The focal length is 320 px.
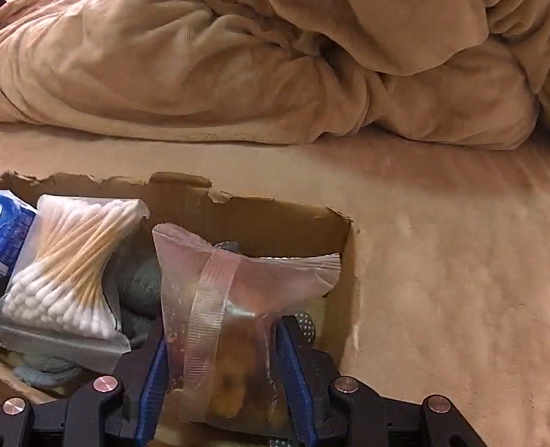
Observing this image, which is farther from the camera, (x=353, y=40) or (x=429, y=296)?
(x=353, y=40)

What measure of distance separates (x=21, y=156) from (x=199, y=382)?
0.420 m

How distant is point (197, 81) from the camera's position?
0.967 ft

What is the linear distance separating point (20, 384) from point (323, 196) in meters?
0.244

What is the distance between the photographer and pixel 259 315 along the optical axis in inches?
3.76

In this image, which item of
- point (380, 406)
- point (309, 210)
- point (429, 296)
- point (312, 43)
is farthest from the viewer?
point (312, 43)

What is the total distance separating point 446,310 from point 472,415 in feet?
0.241

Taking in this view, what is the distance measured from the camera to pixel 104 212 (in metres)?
0.138

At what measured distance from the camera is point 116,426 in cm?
5.8

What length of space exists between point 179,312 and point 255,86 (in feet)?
0.886

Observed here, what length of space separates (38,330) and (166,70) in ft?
0.884

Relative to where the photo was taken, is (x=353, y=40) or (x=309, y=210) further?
(x=353, y=40)

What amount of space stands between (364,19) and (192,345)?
0.278 metres

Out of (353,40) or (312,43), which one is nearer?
(353,40)

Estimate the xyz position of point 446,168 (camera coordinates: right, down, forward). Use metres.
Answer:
(0.186, -0.060, 0.304)

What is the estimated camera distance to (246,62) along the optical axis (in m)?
0.296

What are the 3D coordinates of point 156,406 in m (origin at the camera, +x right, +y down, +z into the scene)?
(-0.032, 0.051, 0.074)

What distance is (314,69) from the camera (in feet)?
1.018

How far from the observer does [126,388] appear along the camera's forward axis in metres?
0.069

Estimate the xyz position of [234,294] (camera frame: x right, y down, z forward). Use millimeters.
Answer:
(-12, 22, 94)

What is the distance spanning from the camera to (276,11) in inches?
10.24

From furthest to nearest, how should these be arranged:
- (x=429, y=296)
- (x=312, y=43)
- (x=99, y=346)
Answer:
(x=312, y=43) > (x=429, y=296) > (x=99, y=346)

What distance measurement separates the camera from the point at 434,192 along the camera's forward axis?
0.903 ft
